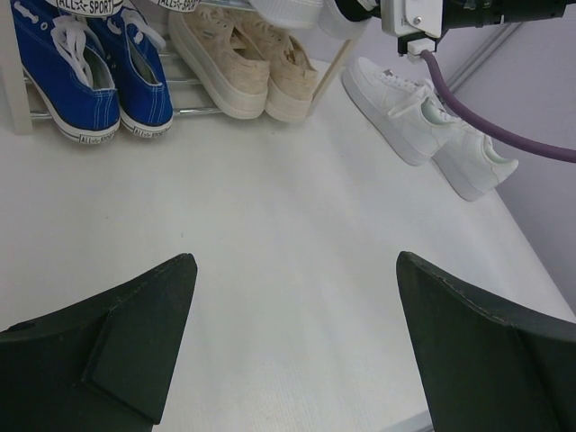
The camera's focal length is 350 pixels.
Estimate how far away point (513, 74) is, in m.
0.852
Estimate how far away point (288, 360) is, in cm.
40.5
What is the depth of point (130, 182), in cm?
43.5
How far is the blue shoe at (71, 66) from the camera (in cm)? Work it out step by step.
True size ≈ 8.3 cm
Edge pixels: (32, 80), (103, 55)
Size in the image = √((103 - 32)² + (80 - 55)²) = 75 px
Depth = focal length · true size / size in the image = 350 · 8.3 / 75 = 38.7 cm
